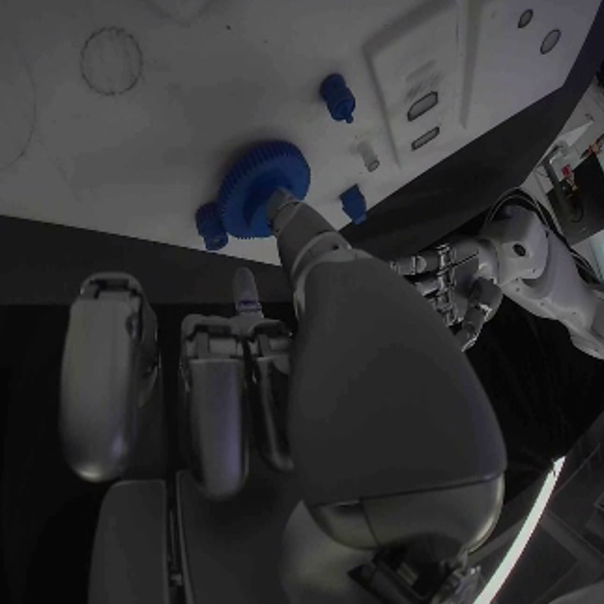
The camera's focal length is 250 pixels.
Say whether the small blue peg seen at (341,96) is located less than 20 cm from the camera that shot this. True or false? true
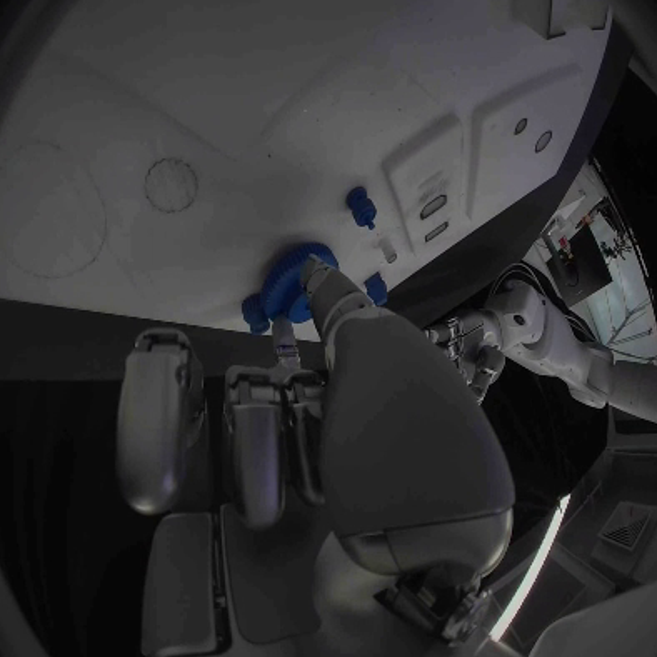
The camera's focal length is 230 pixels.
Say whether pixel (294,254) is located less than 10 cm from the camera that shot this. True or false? false
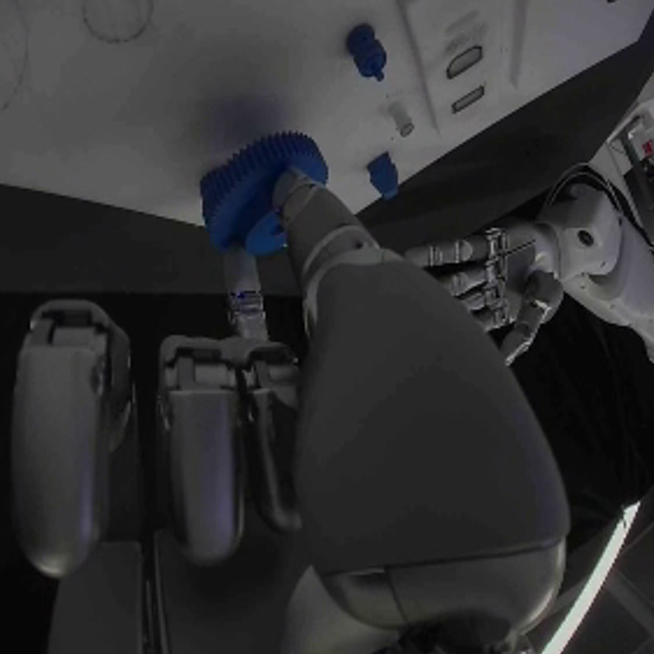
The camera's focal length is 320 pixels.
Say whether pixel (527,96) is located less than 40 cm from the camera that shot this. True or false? true
